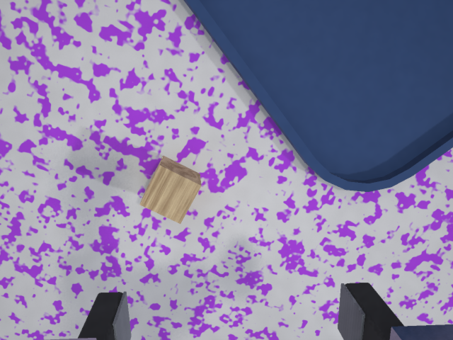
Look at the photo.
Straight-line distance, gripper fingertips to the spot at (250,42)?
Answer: Approximately 17.5 cm.
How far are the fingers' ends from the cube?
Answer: Approximately 11.0 cm.
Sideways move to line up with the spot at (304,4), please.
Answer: Right by 5.8 cm.
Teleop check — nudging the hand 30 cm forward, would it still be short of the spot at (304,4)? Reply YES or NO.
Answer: NO.
